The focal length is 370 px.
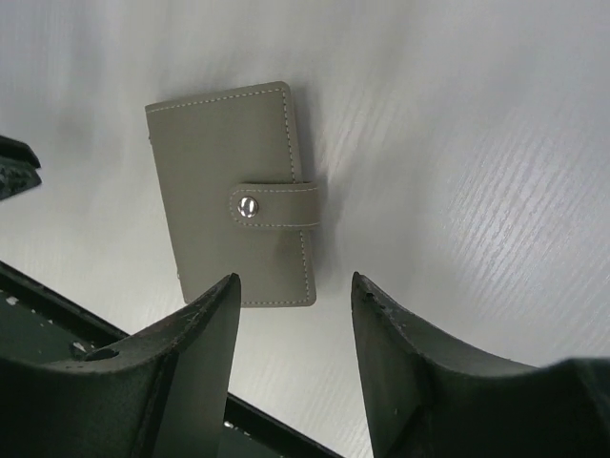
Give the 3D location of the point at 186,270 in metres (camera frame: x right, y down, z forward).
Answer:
(-0.063, 0.020, 0.199)

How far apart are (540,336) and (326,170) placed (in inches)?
4.86

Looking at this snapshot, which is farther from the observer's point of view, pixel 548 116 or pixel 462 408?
pixel 548 116

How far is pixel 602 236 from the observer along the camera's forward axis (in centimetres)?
14.9

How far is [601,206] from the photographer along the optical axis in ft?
0.481

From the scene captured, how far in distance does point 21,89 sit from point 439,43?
23.3cm

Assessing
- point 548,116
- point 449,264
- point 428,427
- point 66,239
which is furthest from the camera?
point 66,239

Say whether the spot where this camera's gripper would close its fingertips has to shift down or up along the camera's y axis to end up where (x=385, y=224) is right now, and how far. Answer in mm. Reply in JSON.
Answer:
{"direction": "up", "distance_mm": 24}

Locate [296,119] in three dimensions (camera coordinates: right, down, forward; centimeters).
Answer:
(-0.4, -5.2, 17.4)

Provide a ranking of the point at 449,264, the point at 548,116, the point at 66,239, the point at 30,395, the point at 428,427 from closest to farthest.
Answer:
the point at 30,395 < the point at 428,427 < the point at 548,116 < the point at 449,264 < the point at 66,239

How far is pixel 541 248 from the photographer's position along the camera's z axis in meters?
0.157

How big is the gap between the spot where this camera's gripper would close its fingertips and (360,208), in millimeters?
51

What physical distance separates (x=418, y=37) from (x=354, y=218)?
81 millimetres

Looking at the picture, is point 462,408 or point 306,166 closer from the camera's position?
point 462,408

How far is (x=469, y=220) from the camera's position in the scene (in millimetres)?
163

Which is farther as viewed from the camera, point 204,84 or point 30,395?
point 204,84

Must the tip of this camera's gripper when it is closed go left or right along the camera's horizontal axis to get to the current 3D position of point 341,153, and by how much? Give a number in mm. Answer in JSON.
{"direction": "right", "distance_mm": 21}

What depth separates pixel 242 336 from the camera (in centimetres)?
21.9

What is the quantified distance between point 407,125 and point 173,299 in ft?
0.542

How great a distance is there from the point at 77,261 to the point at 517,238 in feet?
0.839

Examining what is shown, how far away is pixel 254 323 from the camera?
0.702ft

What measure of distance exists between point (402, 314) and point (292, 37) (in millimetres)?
130

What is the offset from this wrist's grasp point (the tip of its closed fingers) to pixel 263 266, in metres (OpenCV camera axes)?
(-0.017, -0.003, 0.035)

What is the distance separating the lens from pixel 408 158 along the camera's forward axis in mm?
164

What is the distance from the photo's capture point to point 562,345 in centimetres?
16.5

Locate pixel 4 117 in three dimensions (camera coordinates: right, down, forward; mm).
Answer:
(-186, -71, 229)

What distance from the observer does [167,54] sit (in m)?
0.185
